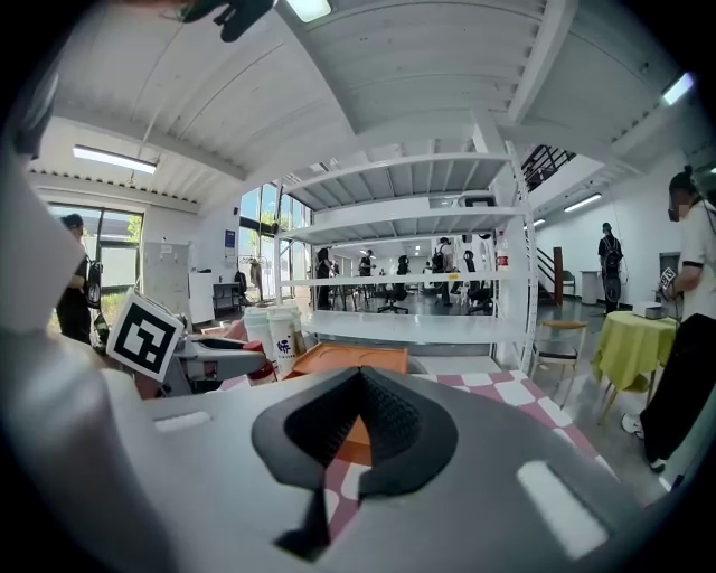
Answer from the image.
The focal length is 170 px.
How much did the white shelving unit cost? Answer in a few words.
Can't tell from the photo.
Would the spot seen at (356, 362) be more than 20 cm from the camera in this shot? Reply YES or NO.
YES
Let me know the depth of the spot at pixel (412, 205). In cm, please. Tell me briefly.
Depth: 514 cm.
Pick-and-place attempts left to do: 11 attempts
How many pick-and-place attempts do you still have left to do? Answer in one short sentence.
I have 11 attempts left to do.
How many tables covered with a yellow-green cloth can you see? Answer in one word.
One
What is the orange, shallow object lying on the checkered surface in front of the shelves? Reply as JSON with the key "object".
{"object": "tray"}
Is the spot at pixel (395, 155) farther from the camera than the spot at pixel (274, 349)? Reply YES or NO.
YES
